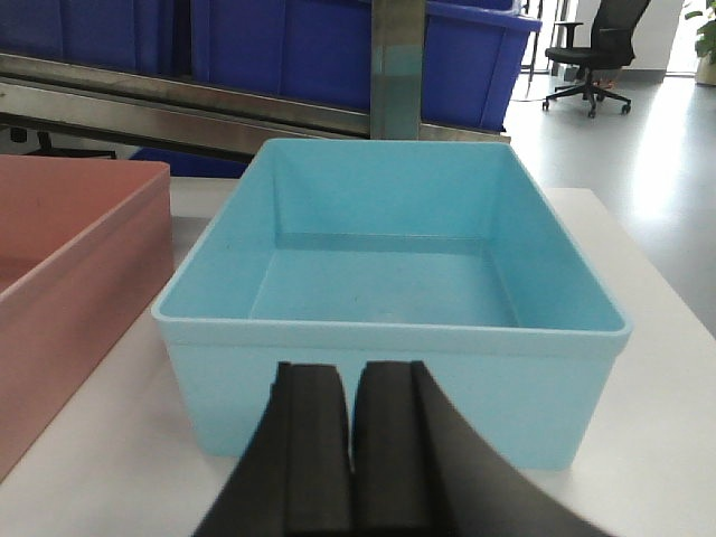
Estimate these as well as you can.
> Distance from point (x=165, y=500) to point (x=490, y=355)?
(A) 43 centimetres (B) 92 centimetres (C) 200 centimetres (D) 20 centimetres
(D) 20 centimetres
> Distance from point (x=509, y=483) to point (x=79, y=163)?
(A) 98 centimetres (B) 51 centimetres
(B) 51 centimetres
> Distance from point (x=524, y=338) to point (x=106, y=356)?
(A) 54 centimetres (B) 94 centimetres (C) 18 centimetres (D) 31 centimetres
(D) 31 centimetres
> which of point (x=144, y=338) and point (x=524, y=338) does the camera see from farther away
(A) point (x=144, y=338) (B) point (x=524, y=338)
(A) point (x=144, y=338)
